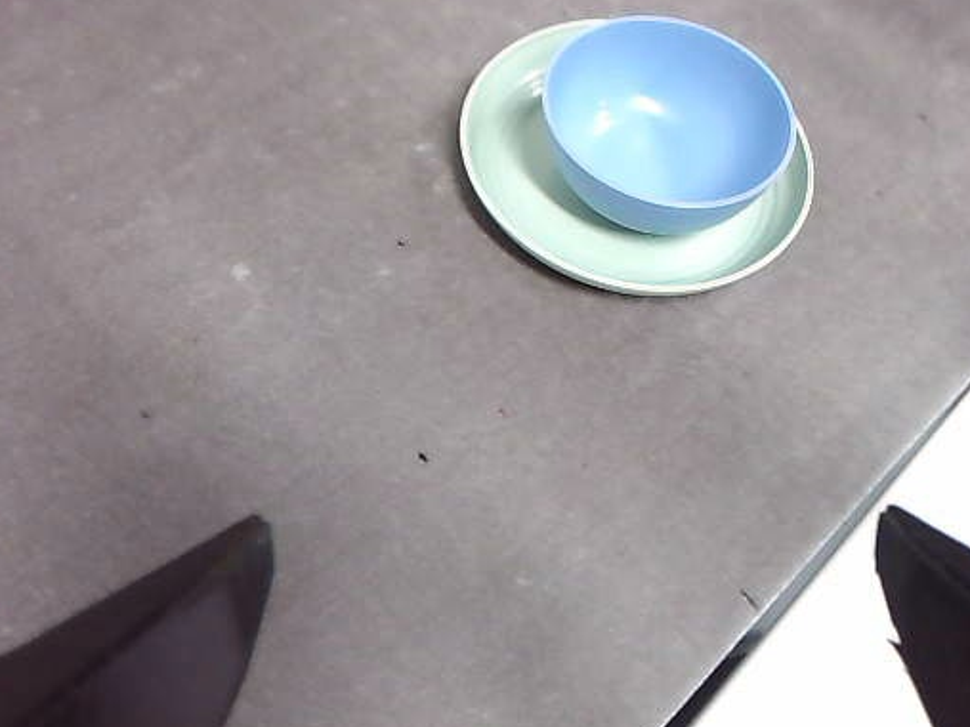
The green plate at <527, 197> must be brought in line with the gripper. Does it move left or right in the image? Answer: Right
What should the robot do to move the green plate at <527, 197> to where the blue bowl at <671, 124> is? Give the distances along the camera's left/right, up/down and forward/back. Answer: Right 0.083 metres; up 0.049 metres; forward 0.038 metres
